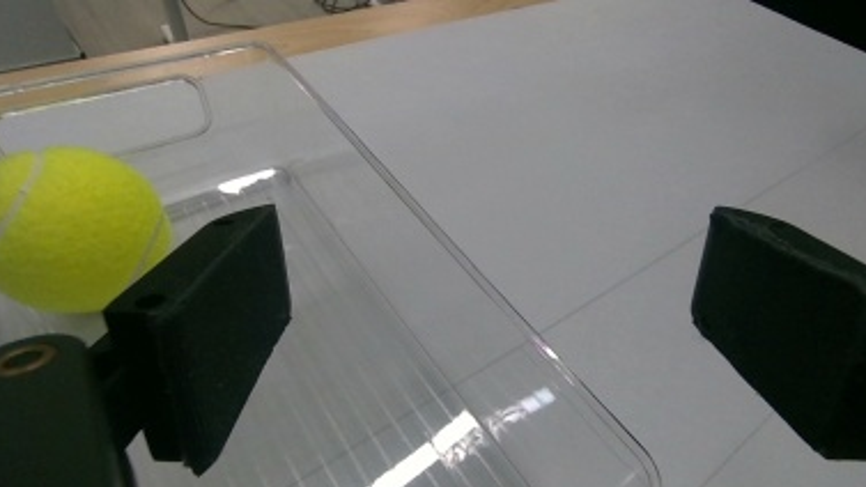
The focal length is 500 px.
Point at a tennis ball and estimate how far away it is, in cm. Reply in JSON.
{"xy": [72, 228], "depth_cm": 17.6}
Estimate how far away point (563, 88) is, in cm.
40.0
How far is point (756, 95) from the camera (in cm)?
43.5
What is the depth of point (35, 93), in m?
0.357
